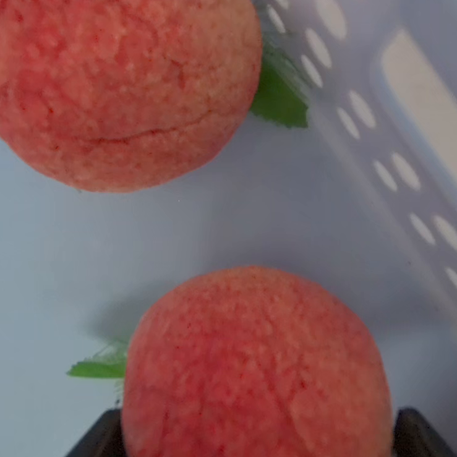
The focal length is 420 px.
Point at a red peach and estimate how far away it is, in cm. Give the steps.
Location: (249, 345)
Edges: (122, 427), (392, 427)
Span in the image = 392 - 122 = 270 px
Real span ~ 5.4 cm
Depth = focal length * real span / span in the image = 420 * 5.4 / 270 = 8.4 cm
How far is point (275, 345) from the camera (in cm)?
8.0
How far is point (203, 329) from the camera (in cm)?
8.3
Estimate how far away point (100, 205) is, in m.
0.124
